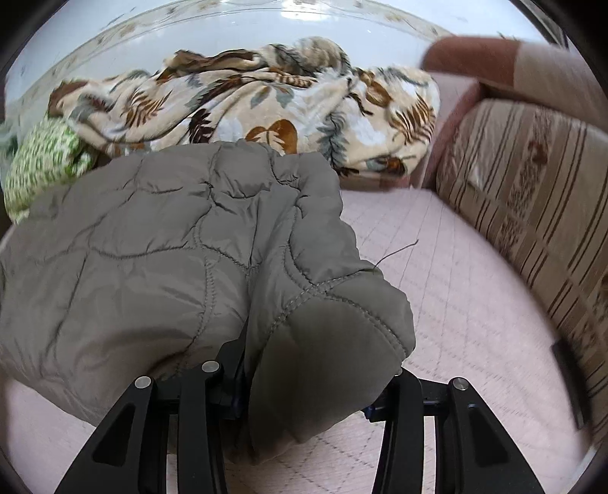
Input: Please report the distance between the lens and the surface at (330, 374).
Output: Along the camera's viewing axis, the surface at (330, 374) is 2.8 inches out.
Input: Please report the distance between the lens and the surface at (152, 124).
Output: Along the camera's viewing axis, the surface at (152, 124) is 14.0 inches out.
Input: Please report the distance between the lens and the surface at (181, 366).
Output: Along the camera's viewing axis, the surface at (181, 366) is 4.3 inches out.
Input: Please report the distance between the lens and the surface at (269, 328).
Output: Along the camera's viewing axis, the surface at (269, 328) is 3.5 inches out.
Input: Please report the distance between the lens and the surface at (168, 401).
Output: Along the camera's viewing axis, the surface at (168, 401) is 2.4 inches out.
Input: Please report the distance between the lens and the surface at (148, 369).
Output: Along the camera's viewing axis, the surface at (148, 369) is 4.1 inches out.
